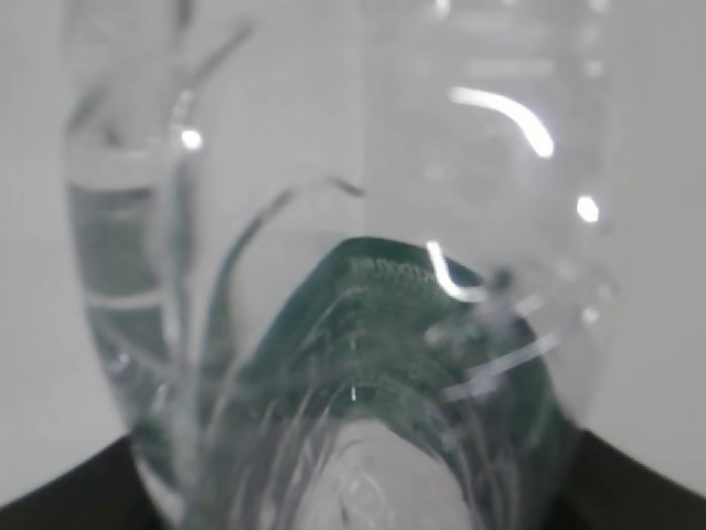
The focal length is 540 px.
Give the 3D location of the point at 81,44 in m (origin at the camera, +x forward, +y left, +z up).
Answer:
(0.284, 0.143, 0.104)

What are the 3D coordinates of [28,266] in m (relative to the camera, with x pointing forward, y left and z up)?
(0.278, 0.166, -0.011)

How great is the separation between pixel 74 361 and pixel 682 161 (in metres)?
0.38

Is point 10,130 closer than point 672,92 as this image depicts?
Yes

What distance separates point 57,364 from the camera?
12.05 inches

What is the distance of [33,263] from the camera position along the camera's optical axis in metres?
0.28

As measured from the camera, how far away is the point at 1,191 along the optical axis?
257 mm

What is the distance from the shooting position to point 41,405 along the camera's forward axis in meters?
0.30

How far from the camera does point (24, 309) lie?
279 mm

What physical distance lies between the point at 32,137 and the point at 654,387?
0.35 m

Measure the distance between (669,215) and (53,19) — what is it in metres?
0.36

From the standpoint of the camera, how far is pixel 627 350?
1.009 ft

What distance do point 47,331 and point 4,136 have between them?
106 mm

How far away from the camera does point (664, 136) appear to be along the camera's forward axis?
332mm

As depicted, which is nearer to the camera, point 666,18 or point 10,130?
point 10,130

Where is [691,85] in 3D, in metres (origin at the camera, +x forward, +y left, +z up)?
(0.333, -0.205, 0.097)

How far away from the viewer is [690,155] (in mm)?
328

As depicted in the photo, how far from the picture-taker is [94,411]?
0.34 metres

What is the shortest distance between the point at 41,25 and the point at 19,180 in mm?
77

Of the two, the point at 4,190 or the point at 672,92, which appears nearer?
the point at 4,190

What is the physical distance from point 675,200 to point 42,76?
1.170 ft
